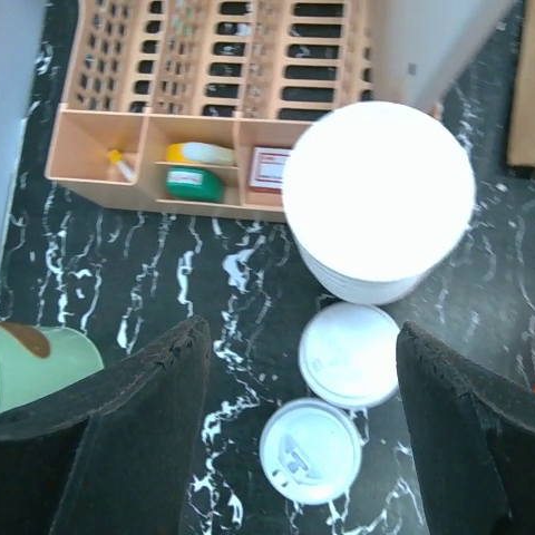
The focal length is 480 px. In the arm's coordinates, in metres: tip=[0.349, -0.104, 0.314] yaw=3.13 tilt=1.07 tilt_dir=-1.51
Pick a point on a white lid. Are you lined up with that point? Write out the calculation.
White lid: pixel (309, 445)
Spot straight below the gripper: (344, 350)
Offset right in the picture ≈ -0.033 m
Offset up in the picture ≈ -0.080 m
Picture right, in the arm's axes = (cos(yaw), sin(yaw)) = (cos(3.13), sin(3.13)) = (-1.000, 0.012)
Picture up, in the arm's axes = (-sin(yaw), cos(yaw)) = (-0.012, -1.000)
Move = offset right × picture right + offset up × picture up = -0.033 × (-1.000, 0.012) + (-0.080) × (-0.012, -1.000) = (0.034, 0.080) m
Goal = tip + move = (0.349, -0.104) + (0.034, 0.080) = (0.383, -0.024) m
Distance to move = √(0.034² + 0.080²) = 0.087 m
Lined up (within 0.02 m)? 0.087 ≥ 0.02, so no
